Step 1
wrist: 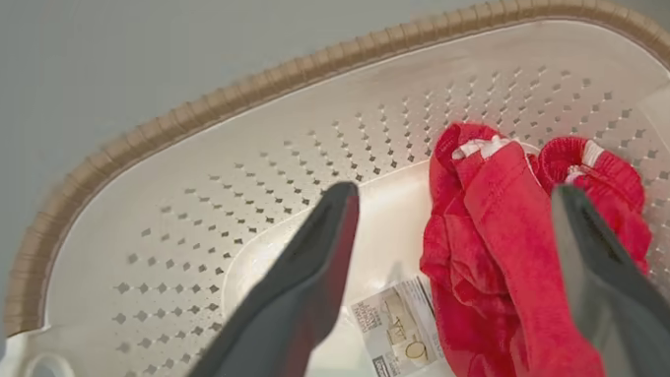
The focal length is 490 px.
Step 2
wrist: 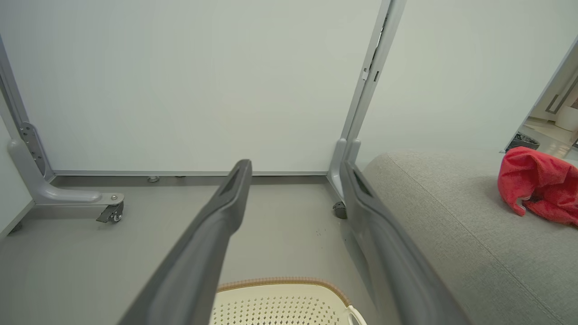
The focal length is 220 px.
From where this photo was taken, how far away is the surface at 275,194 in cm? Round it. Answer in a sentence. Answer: It's about 86cm away.
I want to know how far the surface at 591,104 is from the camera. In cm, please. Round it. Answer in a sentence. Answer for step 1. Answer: It's roughly 25cm from the lens.
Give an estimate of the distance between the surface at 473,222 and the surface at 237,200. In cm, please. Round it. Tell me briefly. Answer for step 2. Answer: ~47cm
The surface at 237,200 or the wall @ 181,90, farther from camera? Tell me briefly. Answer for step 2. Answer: Looks like the wall @ 181,90.
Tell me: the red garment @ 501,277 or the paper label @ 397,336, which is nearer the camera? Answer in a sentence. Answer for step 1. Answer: The red garment is closest.
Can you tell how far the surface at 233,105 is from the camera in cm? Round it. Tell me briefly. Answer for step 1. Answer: Depth: 20cm.
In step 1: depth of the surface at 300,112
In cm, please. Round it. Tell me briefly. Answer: Depth: 22cm.
